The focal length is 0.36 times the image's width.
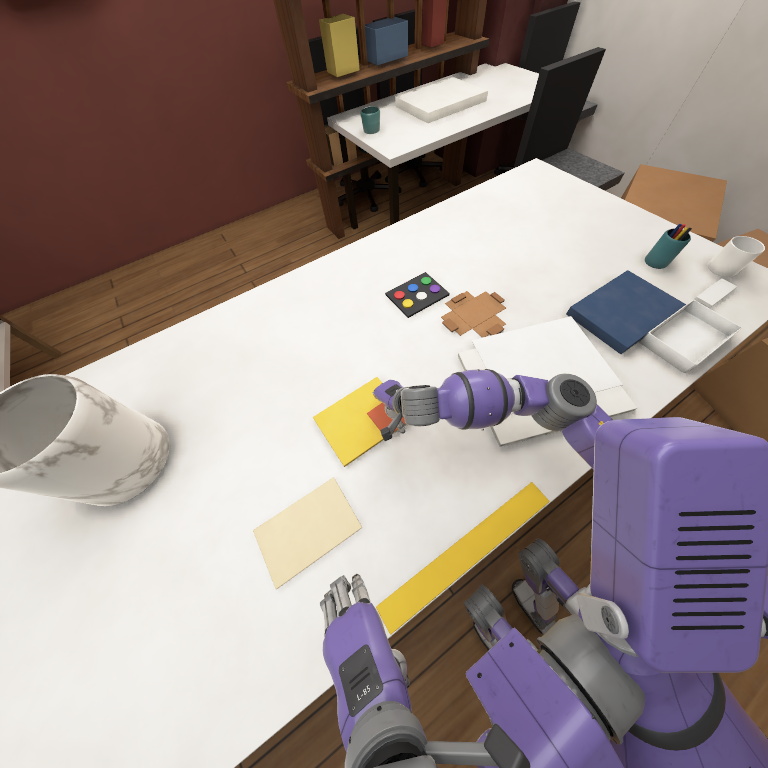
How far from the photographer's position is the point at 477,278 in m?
1.100

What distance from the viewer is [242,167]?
95.14 inches

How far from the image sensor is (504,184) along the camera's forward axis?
1395mm

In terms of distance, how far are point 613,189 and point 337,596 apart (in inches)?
131.47

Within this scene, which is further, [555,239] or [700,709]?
[555,239]

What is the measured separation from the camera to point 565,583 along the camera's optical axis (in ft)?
2.710

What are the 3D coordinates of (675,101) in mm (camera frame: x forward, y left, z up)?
(1925, -1840, 1783)

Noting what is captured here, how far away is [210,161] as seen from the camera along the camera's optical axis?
2.281m

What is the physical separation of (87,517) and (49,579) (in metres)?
0.133

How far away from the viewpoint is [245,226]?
2.612 m

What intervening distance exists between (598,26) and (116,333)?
384.8 cm

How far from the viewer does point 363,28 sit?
171.5 cm

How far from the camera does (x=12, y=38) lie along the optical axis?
151.9 cm

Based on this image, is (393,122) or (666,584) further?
(393,122)

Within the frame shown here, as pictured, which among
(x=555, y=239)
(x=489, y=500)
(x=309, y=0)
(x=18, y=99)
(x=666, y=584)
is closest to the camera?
(x=666, y=584)

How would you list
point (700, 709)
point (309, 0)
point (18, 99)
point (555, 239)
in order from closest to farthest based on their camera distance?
1. point (700, 709)
2. point (555, 239)
3. point (18, 99)
4. point (309, 0)

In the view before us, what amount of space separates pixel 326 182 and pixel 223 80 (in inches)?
36.62

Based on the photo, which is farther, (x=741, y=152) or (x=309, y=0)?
(x=309, y=0)

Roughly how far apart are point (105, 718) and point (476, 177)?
360.1 centimetres

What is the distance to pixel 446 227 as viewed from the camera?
4.139 feet

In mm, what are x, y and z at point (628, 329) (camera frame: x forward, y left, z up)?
(903, -724, 161)

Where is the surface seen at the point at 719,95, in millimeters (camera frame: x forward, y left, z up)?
(1771, -1948, 1675)

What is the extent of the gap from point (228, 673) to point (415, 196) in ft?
10.148
